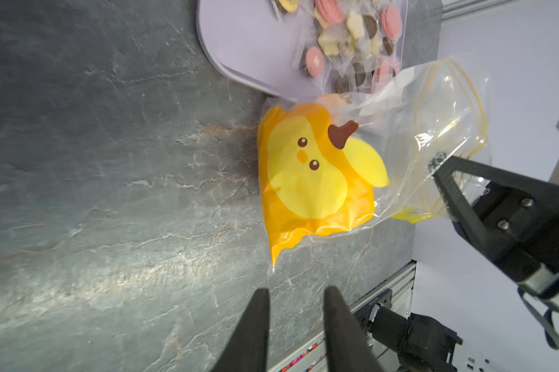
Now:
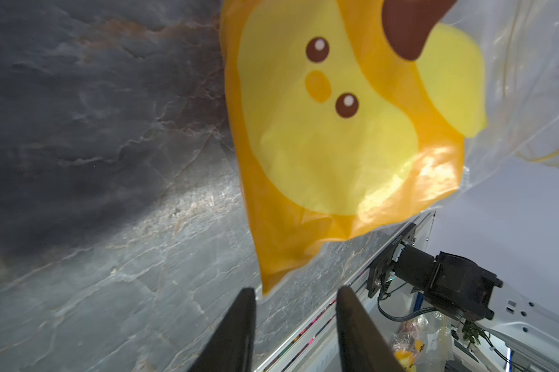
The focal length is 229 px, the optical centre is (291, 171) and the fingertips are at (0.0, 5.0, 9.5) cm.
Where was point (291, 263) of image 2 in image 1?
[285, 239]
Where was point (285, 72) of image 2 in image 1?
[288, 150]
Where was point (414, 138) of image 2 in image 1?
[345, 182]
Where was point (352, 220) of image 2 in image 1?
[317, 222]
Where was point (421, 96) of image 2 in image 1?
[346, 164]
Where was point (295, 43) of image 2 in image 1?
[293, 139]
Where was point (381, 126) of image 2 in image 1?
[329, 175]
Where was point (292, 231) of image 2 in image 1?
[287, 224]
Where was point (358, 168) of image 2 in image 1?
[319, 194]
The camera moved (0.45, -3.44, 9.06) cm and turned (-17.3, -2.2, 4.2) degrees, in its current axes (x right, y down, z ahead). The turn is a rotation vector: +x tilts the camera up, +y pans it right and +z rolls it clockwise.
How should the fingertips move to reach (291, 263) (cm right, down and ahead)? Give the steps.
Same point in image 1: (285, 239)
Lens distortion: small
With the camera's turn undone = (285, 239) rotated by (17.3, 2.2, -4.2) degrees = (296, 168)
Parallax in y = 168 − 263 = -95 px
Pixels from centre = 168 − 171 = -3 px
Depth = (focal length × move down − pixels from centre × move ahead) ÷ parallax = (229 × (-3.44) − (-3) × 9.06) ÷ (-95) = (-787.76 − (-27.18)) ÷ (-95) = -760.58 ÷ (-95) = 8.0 cm
Right of the camera ≈ 0.0 cm
Down from the camera ≈ 3.0 cm
From the fingertips = (right, down, depth) − fingertips = (0.0, 3.0, 8.0) − (0.0, 5.0, 9.5) = (0.0, -2.0, -1.5) cm
Would closing now pinch that exact spot? no
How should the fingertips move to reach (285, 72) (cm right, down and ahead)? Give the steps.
Same point in image 1: (288, 150)
Lens distortion: small, but non-square pixels can throw off triangulation
Depth ≈ 7.7 cm
Right of the camera ≈ -0.2 cm
Down from the camera ≈ -3.1 cm
From the fingertips = (right, down, depth) − fingertips = (-0.2, -3.1, 7.7) − (0.0, 5.0, 9.5) = (-0.2, -8.1, -1.8) cm
Would closing now pinch that exact spot? no
